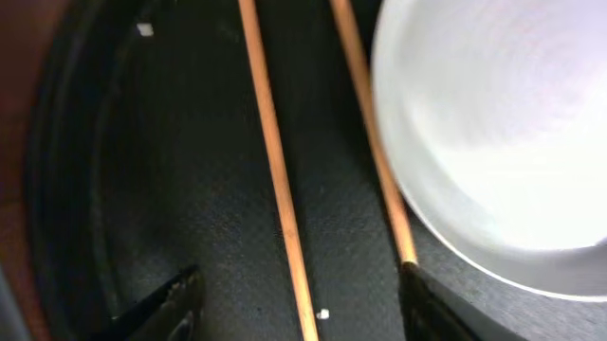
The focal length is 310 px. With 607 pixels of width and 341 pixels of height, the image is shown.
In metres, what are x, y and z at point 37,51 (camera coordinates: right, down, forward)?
(-0.133, -0.059, 0.152)

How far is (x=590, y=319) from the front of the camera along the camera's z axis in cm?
15.6

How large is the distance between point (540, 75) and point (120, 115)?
206mm

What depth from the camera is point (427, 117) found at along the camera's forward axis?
148 millimetres

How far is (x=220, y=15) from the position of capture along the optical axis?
0.149 meters

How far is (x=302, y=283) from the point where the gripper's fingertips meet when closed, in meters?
0.061

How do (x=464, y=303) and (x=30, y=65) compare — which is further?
(x=30, y=65)

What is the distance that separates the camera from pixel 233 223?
155 mm

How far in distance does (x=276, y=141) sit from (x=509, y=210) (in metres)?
0.120

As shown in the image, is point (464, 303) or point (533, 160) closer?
point (464, 303)

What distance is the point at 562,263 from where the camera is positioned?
5.67 inches

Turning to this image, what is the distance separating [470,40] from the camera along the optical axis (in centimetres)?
14.6

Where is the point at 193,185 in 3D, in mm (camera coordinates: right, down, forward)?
(-56, 7, 154)

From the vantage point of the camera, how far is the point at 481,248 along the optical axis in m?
0.143

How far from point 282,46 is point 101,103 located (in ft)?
0.305

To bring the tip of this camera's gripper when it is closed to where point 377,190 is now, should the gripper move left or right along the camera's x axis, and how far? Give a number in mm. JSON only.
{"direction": "right", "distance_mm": 37}

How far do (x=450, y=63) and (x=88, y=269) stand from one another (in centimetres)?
20.5

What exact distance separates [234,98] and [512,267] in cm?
15.3

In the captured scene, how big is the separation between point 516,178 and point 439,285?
0.106 m

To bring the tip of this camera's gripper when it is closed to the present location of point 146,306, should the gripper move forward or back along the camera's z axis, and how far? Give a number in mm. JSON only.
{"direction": "back", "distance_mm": 28}

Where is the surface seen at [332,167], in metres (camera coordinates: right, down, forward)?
(0.014, -0.002, 0.153)

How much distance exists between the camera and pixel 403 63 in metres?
0.146

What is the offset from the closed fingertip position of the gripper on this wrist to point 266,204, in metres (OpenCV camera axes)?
(-0.018, -0.017, 0.059)

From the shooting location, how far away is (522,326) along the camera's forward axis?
0.157m
